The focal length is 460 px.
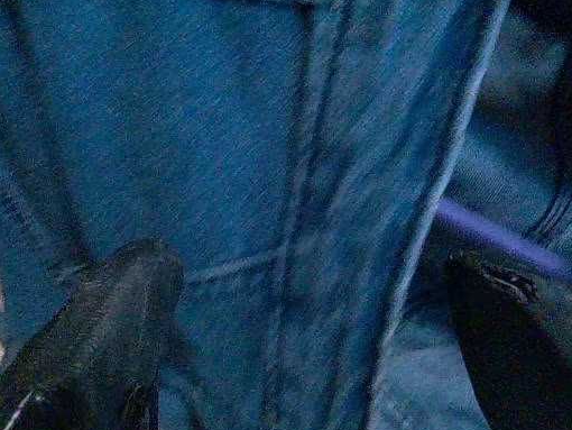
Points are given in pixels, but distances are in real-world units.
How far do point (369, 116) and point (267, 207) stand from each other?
0.122 feet

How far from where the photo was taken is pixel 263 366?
136 millimetres

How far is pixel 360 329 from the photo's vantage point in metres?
0.115

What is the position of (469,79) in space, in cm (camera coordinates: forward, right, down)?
(10.1, 4.0, -2.9)

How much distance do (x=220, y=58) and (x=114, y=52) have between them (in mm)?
28

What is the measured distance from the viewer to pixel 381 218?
110 mm

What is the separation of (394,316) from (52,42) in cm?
11.4

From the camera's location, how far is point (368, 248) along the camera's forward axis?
0.370 ft

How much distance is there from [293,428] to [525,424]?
3.07 inches

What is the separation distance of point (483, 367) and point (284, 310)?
57mm

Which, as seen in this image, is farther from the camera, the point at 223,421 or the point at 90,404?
the point at 223,421

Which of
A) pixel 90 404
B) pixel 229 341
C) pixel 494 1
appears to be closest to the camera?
pixel 90 404

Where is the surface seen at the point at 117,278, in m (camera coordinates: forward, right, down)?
(0.076, -0.028, 0.011)

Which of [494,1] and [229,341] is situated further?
[229,341]

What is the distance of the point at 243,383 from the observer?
0.467ft

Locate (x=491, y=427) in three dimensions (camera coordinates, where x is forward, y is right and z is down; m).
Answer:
(0.081, 0.037, 0.038)

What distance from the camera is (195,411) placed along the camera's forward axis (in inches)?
6.24

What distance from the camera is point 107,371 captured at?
2.54 inches

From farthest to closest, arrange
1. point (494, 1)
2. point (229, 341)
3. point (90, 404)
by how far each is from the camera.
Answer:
1. point (229, 341)
2. point (494, 1)
3. point (90, 404)

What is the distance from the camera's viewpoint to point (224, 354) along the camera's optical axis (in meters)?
0.141

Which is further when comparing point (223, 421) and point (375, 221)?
point (223, 421)

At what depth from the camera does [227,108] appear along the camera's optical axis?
0.119 meters

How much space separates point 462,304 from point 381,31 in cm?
6.1
